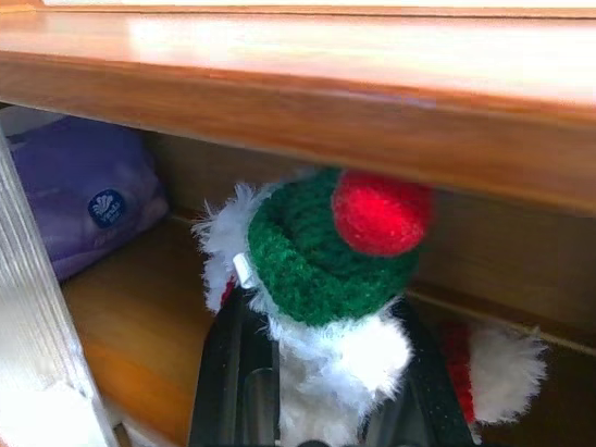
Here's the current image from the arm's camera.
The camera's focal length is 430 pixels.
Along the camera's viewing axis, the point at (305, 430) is 9.0 cm out.
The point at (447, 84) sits 5.8 cm from the camera.
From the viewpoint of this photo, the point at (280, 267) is 7.7 cm away.
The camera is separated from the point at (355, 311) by 7.6 cm.
